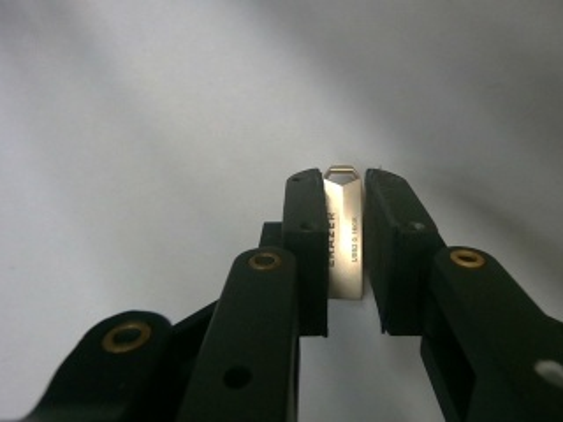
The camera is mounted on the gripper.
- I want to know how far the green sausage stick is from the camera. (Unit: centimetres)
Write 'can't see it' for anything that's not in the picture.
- can't see it
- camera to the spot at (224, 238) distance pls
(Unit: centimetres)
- 12.3 cm from the camera.
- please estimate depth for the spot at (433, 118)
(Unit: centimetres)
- Looks like 10.7 cm.
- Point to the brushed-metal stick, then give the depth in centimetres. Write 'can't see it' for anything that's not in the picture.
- (347, 232), 9.6 cm
